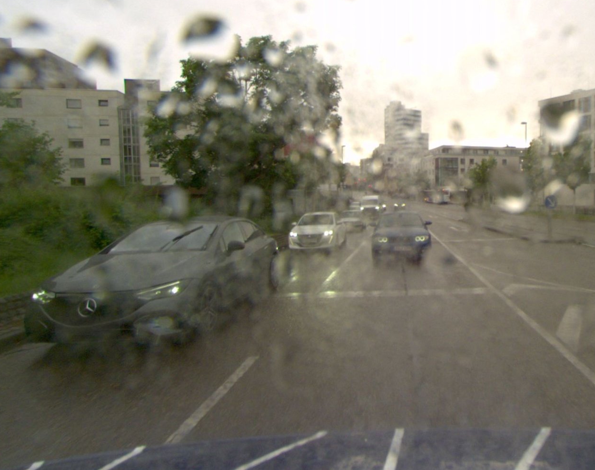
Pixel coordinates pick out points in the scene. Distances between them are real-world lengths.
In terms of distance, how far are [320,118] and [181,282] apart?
16.3 metres

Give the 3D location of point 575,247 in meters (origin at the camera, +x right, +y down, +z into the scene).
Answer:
(10.04, 0.52, 13.83)

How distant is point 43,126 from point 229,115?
58621 mm

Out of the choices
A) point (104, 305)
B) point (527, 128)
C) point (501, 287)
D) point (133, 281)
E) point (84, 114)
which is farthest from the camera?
point (84, 114)

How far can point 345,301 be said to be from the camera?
7905 millimetres

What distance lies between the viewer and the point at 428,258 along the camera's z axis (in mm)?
12638

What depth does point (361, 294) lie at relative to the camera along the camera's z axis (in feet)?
27.6

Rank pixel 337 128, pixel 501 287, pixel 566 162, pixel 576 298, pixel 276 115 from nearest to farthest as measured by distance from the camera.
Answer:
pixel 576 298 < pixel 501 287 < pixel 276 115 < pixel 337 128 < pixel 566 162

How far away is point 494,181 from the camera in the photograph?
54050 millimetres

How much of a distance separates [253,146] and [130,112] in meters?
54.7

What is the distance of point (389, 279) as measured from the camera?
9.74 m

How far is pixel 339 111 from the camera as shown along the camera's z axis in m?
22.2

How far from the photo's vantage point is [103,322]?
5286mm

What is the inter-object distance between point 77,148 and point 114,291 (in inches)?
2751

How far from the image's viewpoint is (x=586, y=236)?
56.3 ft

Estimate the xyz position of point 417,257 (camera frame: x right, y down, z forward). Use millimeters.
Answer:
(3655, 693, 12581)

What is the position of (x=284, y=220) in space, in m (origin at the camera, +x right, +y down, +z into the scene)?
(-0.36, -0.77, 22.73)

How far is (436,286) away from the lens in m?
8.57

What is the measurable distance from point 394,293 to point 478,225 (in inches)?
787

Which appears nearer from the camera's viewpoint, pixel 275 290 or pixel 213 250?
pixel 213 250

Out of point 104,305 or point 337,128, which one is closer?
point 104,305

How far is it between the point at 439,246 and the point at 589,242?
598 centimetres

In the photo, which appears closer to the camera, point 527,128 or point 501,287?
point 501,287
